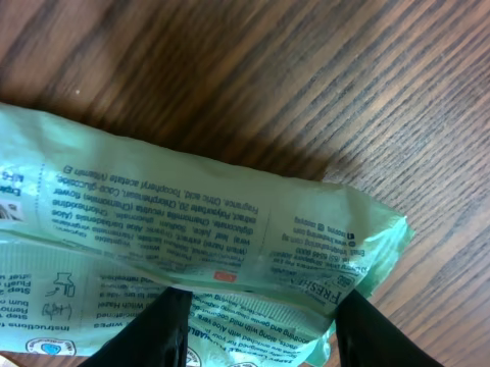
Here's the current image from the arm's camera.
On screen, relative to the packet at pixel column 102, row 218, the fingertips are lower.
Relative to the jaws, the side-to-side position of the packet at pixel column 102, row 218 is 4 centimeters left.
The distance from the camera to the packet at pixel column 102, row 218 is 8 centimeters.
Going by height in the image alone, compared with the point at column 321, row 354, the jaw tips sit higher.
